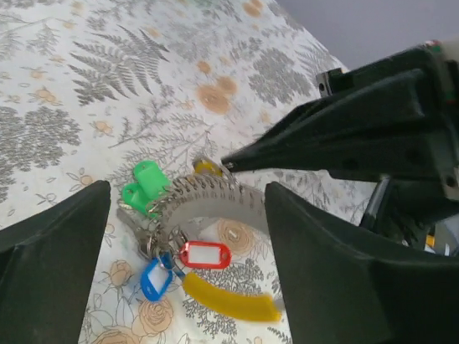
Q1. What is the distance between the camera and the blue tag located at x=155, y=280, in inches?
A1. The depth of the blue tag located at x=155, y=280 is 9.2 inches.

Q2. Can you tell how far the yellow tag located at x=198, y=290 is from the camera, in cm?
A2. The estimated depth of the yellow tag located at x=198, y=290 from the camera is 23.7 centimetres.

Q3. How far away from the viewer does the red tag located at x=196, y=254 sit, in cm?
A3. In this image, the depth of the red tag located at x=196, y=254 is roughly 27.4 centimetres.

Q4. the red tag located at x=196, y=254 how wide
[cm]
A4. Side to side, the width of the red tag located at x=196, y=254 is about 2.1 centimetres.

